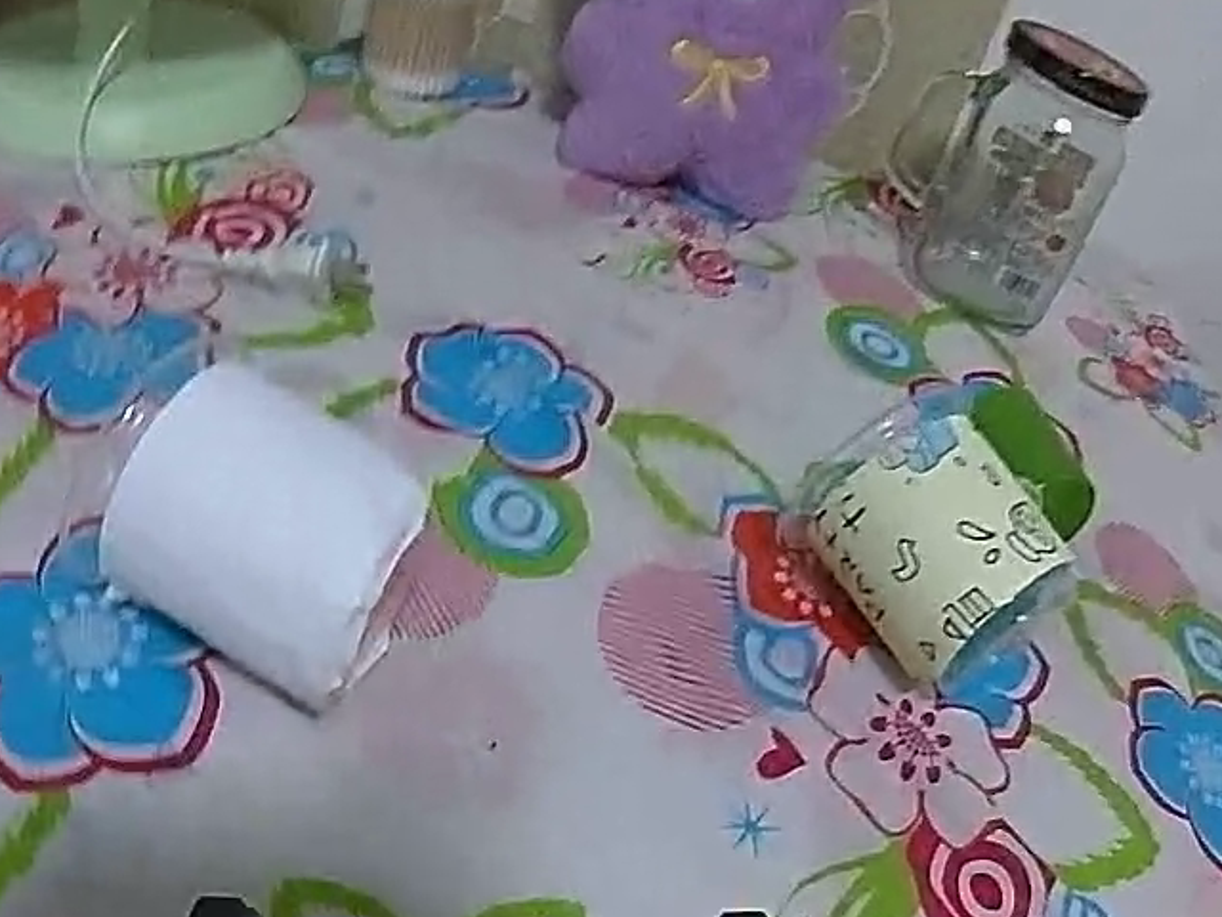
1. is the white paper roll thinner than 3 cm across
no
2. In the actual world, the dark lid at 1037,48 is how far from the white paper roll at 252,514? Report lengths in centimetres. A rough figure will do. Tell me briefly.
Roughly 41 cm.
